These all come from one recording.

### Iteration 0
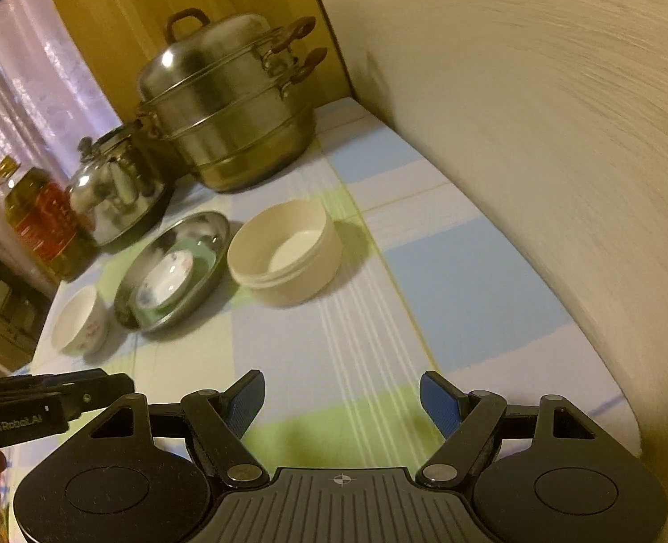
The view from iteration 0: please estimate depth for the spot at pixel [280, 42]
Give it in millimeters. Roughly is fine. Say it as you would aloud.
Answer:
three hundred eighty-six millimetres

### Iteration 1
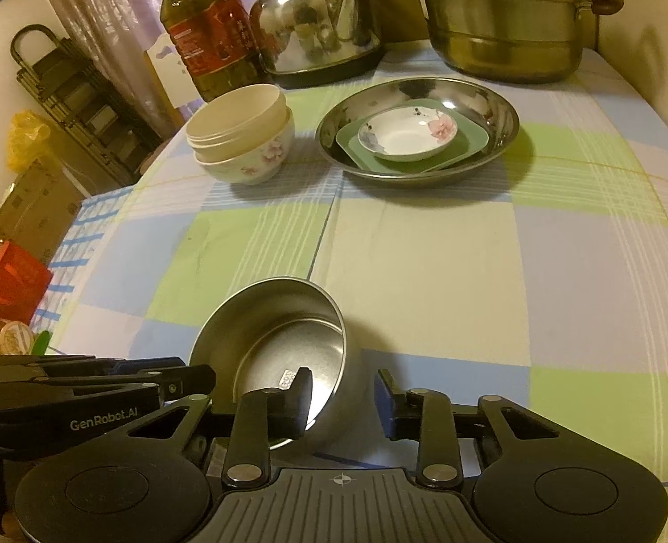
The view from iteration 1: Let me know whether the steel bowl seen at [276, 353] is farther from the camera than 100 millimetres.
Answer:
yes

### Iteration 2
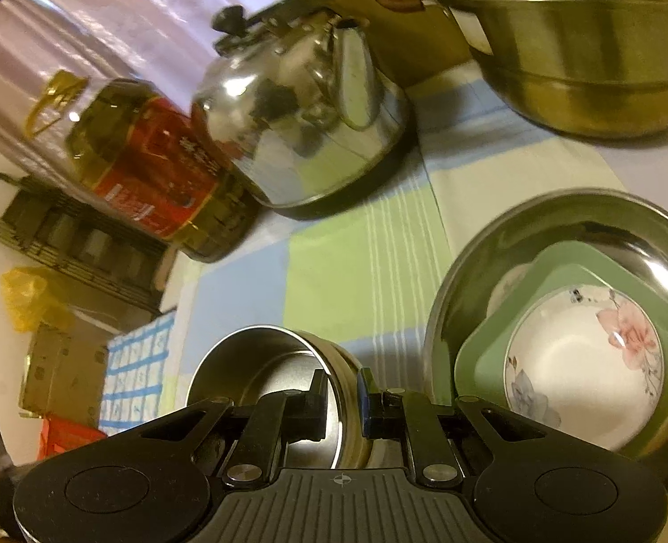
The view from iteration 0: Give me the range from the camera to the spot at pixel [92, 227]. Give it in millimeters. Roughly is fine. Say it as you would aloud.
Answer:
five hundred seventy-two millimetres
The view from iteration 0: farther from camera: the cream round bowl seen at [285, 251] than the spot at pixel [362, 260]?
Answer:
yes

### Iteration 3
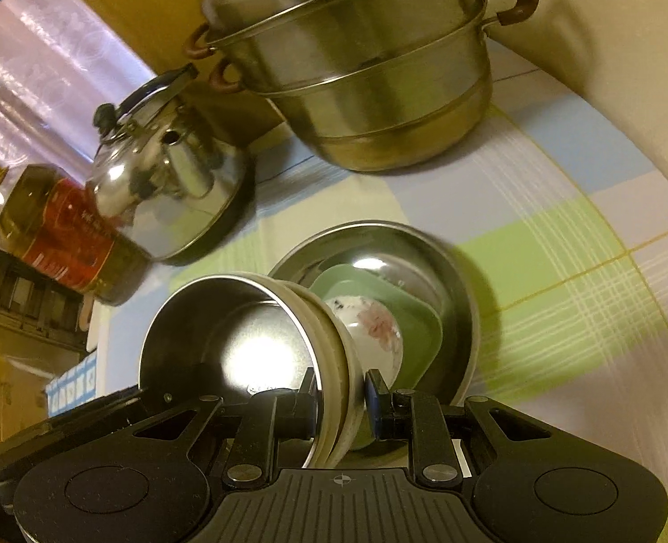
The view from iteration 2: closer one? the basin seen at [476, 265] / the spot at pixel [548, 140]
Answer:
the basin seen at [476, 265]
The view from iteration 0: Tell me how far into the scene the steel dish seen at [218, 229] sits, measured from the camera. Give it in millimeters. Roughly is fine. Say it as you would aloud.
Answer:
four hundred thirty-seven millimetres
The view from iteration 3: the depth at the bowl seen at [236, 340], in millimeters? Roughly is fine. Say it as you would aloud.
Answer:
one hundred seventy-four millimetres
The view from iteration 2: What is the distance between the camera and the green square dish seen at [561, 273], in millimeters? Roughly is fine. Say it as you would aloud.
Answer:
one hundred ninety-two millimetres
